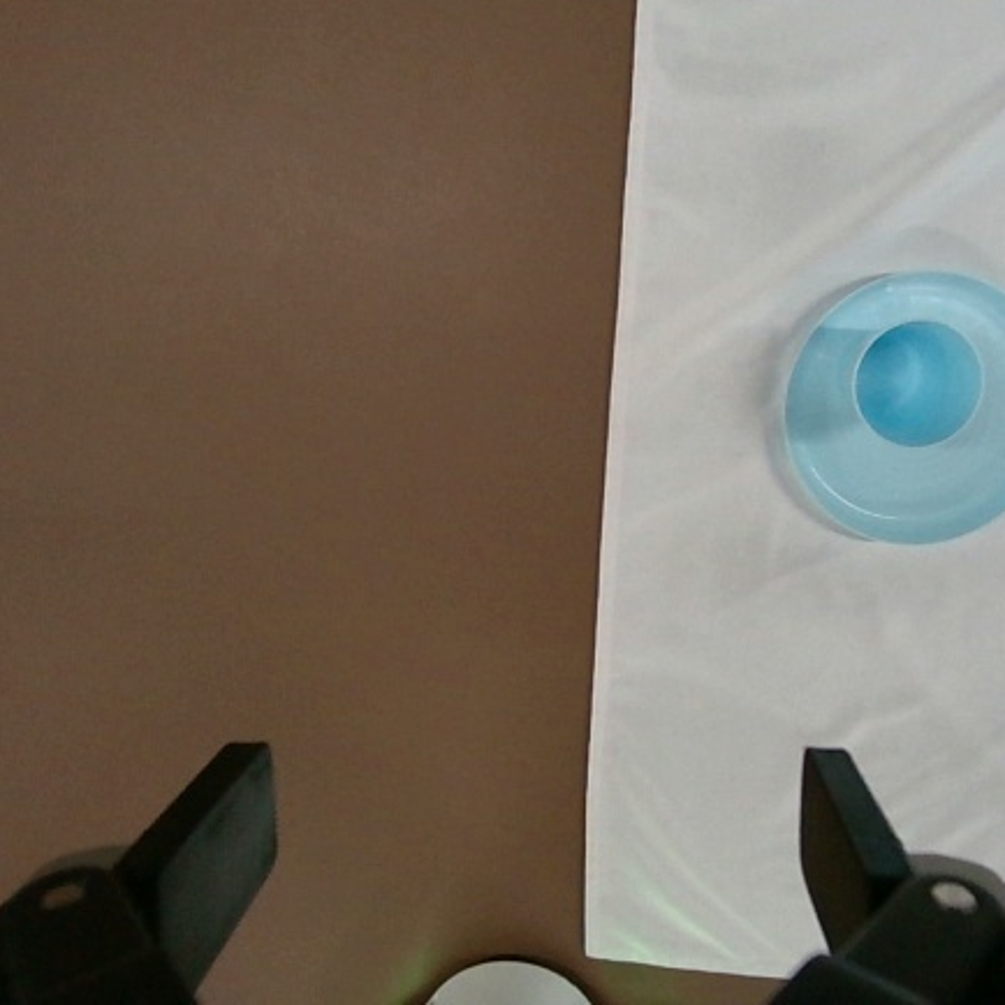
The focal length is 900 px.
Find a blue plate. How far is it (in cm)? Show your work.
Location: (922, 390)
Edge pixels: (921, 274), (921, 543)
Size in the image = 543 - 274 = 269 px
True size ≈ 18.3 cm
Distance from the camera = focal length × true size / size in the image = 900 × 18.3 / 269 = 61.2 cm
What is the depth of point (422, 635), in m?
0.65
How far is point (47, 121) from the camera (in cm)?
58.9
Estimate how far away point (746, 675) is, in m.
0.65
